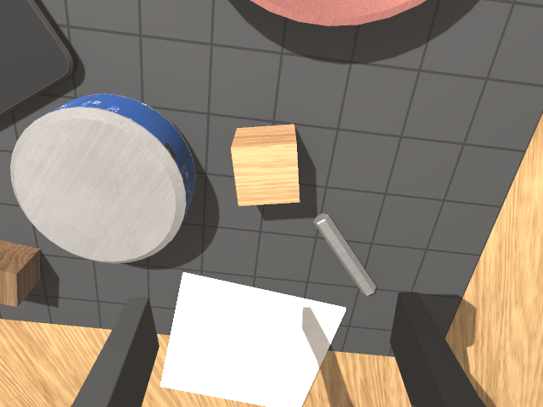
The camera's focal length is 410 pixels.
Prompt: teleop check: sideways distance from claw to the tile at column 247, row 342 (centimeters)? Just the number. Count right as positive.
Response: -1.7

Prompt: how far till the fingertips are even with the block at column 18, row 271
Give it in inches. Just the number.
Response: 4.3

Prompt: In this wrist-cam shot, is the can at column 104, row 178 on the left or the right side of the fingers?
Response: left

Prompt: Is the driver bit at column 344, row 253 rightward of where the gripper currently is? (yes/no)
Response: yes

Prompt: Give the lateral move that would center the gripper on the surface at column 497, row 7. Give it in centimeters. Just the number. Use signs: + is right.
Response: +10.4

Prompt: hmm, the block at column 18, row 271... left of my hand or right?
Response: left

